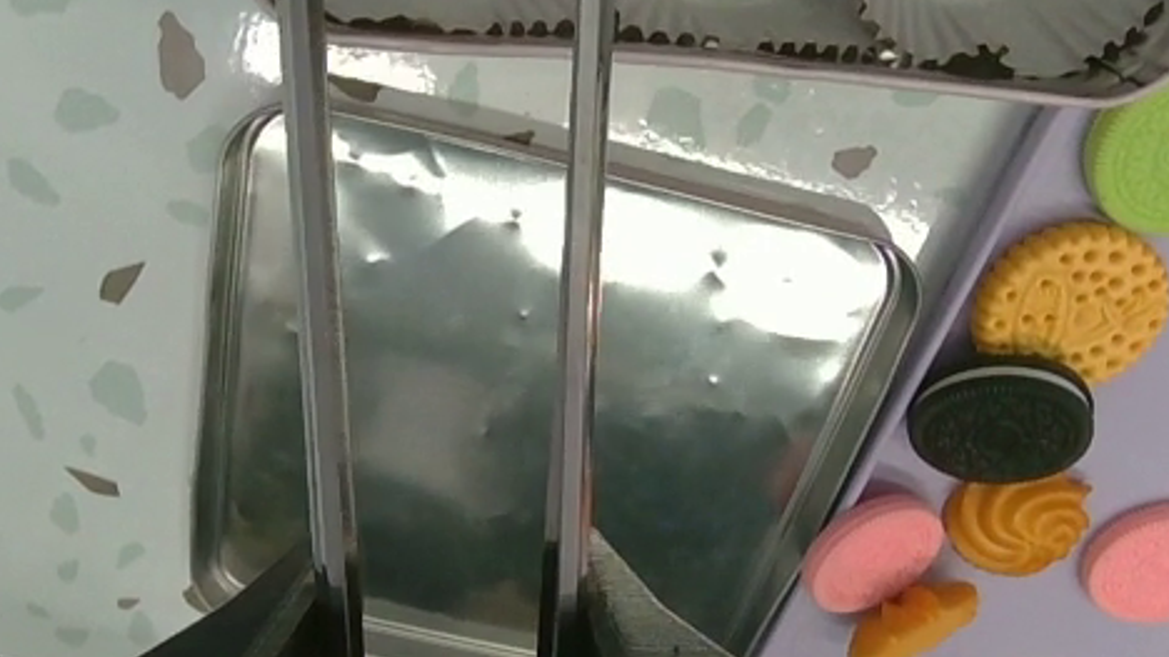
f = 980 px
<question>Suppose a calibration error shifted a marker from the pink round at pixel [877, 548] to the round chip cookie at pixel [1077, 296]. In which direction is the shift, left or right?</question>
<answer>right</answer>
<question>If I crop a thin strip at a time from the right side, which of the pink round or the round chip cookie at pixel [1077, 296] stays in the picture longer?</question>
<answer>the pink round</answer>
